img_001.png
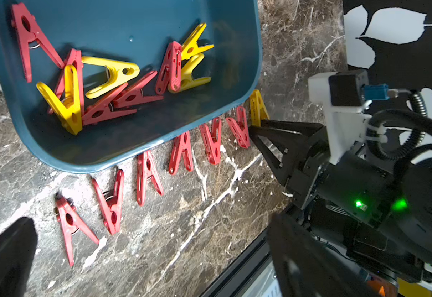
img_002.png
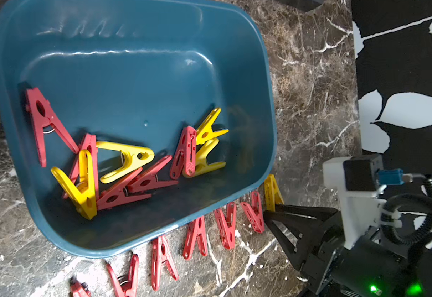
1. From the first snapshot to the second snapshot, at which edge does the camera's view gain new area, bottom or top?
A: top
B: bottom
A
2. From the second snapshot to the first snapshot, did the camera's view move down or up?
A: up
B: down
B
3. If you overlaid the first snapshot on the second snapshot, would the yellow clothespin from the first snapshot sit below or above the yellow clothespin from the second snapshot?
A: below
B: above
B
